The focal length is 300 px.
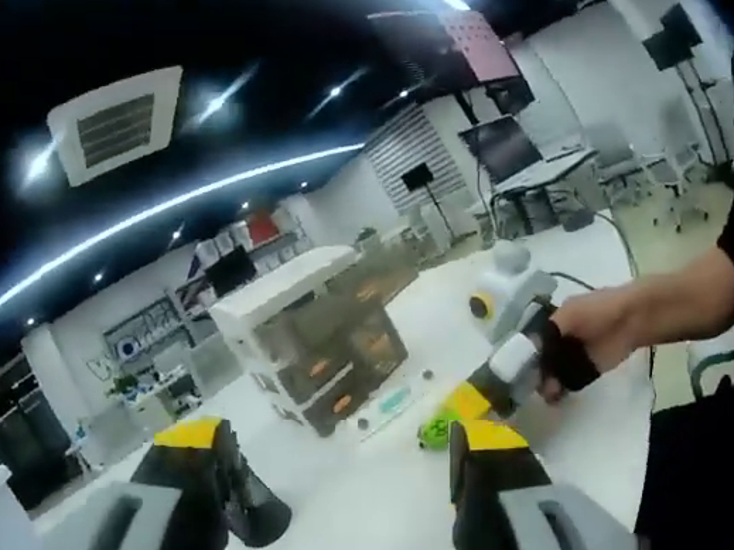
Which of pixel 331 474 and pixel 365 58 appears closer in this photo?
pixel 331 474

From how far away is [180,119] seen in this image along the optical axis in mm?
2121

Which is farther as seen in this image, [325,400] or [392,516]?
[325,400]

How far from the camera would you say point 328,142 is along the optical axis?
4703 mm

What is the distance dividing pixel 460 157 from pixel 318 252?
15.818 feet

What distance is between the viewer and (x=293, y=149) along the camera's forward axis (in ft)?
13.944

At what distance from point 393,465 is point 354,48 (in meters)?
3.527

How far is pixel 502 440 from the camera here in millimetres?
81

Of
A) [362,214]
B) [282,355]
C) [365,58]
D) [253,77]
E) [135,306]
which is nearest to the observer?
[282,355]

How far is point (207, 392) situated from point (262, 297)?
1740 millimetres

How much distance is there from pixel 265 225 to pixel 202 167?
8.313ft

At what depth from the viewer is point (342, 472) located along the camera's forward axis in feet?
1.024

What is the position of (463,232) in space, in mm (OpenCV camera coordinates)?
(1701, -745, 5041)

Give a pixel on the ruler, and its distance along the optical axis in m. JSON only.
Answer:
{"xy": [386, 407], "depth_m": 0.415}

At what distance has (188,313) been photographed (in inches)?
171.95

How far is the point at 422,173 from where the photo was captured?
491.0 cm

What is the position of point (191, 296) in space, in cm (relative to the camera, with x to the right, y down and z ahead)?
(-300.8, 35.7, 449.8)

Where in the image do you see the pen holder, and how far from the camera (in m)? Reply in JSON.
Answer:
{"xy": [259, 516], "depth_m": 0.233}

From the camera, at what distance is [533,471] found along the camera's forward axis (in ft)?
0.200
